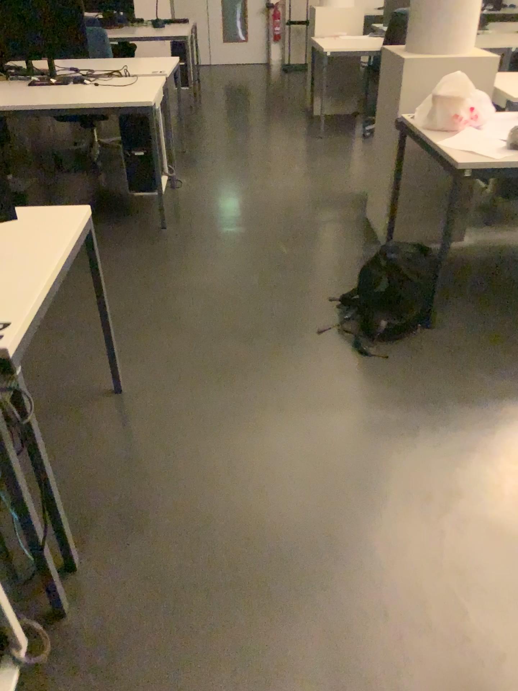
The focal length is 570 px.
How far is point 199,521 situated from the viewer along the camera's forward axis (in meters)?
1.69

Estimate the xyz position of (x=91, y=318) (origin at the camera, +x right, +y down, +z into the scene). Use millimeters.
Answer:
(-770, -90, 2660)

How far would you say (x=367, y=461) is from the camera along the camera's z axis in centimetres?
188

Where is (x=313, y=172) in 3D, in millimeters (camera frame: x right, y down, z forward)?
(420, -1260, 4379)

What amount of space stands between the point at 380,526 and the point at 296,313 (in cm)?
122

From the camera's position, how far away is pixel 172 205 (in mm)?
3848

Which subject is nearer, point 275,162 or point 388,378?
point 388,378

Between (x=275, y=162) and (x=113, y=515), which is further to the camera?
(x=275, y=162)

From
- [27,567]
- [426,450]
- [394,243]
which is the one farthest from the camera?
[394,243]

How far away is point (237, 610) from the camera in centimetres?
145

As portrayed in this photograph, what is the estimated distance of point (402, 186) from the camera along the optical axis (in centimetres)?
297

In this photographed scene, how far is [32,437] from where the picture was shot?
4.01 ft

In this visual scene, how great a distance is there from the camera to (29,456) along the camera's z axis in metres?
1.22

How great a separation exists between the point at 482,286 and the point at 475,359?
0.66m

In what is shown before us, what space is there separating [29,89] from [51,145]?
1065mm

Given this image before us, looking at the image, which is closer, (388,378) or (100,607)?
(100,607)

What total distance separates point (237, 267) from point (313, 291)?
1.55 ft

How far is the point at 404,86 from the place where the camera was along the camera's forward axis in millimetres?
2812

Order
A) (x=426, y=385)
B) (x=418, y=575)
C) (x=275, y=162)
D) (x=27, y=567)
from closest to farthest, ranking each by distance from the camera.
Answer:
(x=27, y=567)
(x=418, y=575)
(x=426, y=385)
(x=275, y=162)

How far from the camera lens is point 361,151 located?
4.79 meters

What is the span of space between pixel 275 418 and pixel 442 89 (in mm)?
1588

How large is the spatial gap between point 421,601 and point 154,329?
1580 millimetres

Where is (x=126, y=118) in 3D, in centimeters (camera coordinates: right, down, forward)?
(-78, -131, 342)
